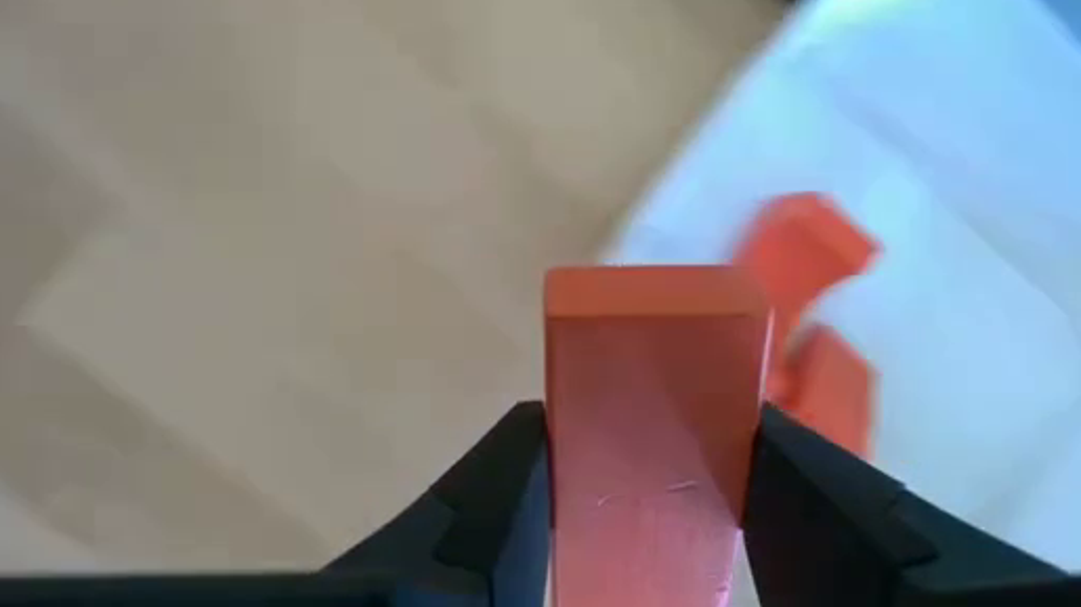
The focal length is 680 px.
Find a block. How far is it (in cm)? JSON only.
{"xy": [655, 326], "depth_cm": 8.3}
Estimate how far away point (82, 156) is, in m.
0.20
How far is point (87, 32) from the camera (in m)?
0.20
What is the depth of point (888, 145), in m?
0.23
